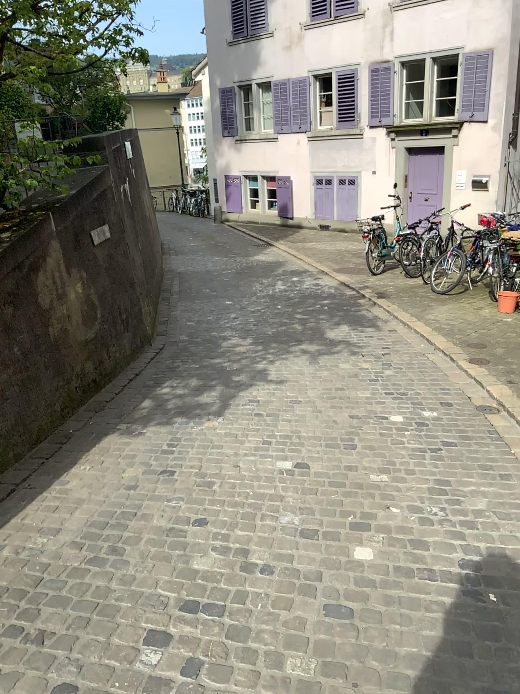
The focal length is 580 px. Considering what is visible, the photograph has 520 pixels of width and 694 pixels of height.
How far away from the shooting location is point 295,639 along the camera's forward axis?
205cm

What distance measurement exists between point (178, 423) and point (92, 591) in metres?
1.84

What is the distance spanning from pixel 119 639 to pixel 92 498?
3.56ft

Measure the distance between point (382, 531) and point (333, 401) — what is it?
5.89ft

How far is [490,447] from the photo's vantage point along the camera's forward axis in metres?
3.67

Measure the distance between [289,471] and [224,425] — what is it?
81 cm

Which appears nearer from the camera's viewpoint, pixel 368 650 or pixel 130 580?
pixel 368 650

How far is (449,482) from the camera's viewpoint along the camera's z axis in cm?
319

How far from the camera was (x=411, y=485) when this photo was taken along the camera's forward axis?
125 inches

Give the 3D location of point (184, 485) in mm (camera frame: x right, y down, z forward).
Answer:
(-410, 800, 3168)

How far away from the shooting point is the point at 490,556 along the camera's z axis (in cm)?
254

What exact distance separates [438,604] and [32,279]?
9.99 ft

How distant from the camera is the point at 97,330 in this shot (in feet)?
15.9

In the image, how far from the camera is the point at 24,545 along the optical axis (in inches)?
102

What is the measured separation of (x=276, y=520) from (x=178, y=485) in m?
0.63

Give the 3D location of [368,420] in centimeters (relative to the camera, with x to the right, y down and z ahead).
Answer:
(78, 57, 409)

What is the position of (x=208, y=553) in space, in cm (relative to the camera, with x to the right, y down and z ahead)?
(-22, 94, 255)

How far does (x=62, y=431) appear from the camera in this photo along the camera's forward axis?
3906 millimetres

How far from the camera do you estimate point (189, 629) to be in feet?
6.84
